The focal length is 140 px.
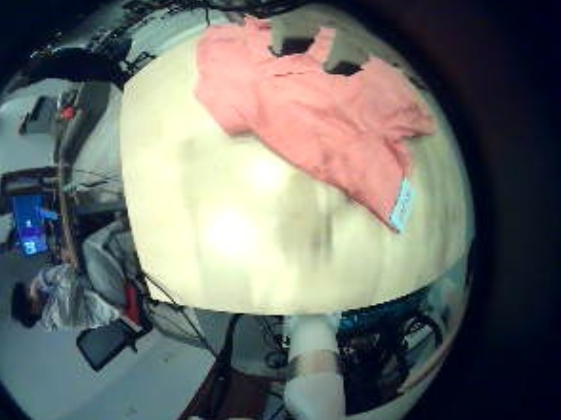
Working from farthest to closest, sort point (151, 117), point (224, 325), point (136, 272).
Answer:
point (136, 272)
point (224, 325)
point (151, 117)

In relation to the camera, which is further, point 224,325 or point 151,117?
point 224,325

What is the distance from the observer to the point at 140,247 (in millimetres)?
235

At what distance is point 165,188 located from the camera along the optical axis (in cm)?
23.1

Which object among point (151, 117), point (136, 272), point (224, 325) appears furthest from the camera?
point (136, 272)

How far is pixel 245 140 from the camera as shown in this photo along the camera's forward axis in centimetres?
23.1

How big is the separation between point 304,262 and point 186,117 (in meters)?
0.355

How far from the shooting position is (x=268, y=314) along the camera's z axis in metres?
0.246

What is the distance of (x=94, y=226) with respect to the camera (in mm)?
612

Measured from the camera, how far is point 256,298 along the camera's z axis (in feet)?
0.799

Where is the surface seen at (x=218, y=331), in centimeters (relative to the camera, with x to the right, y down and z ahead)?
(-20.6, 49.1, 41.0)

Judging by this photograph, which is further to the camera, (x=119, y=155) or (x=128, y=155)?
(x=119, y=155)

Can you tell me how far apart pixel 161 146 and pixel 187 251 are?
243mm

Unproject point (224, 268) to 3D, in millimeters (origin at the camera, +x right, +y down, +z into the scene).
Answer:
(-100, 110, 240)

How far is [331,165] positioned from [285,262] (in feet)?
0.556

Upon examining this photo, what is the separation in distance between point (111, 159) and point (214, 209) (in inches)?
81.99

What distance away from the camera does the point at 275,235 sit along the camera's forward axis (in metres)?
0.238

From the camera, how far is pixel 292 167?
23.5 cm

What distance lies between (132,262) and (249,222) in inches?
64.00

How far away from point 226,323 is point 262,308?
0.327 meters

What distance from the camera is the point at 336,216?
9.41 inches

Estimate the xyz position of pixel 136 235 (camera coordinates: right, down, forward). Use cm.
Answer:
(-35.9, 5.3, 23.4)
